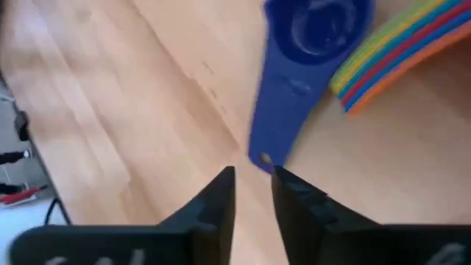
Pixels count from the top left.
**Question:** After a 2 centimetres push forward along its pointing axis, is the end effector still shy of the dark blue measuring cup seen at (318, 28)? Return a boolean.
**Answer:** True

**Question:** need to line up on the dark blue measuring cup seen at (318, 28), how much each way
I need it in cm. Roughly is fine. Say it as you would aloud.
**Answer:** Right four centimetres / up six centimetres.

